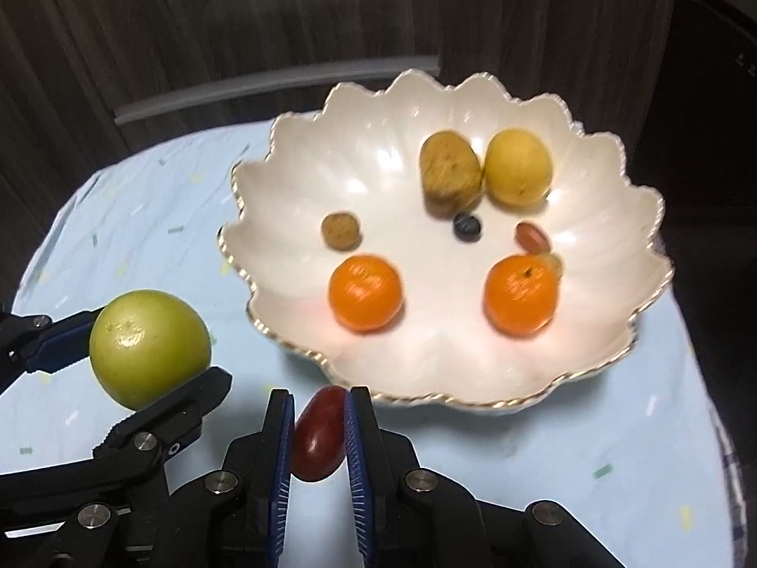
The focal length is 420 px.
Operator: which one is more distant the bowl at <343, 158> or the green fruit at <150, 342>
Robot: the bowl
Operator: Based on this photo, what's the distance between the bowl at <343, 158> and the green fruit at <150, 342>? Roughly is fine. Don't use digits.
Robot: two hundred forty-two millimetres
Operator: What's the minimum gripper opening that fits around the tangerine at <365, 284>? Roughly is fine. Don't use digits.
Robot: forty-three millimetres
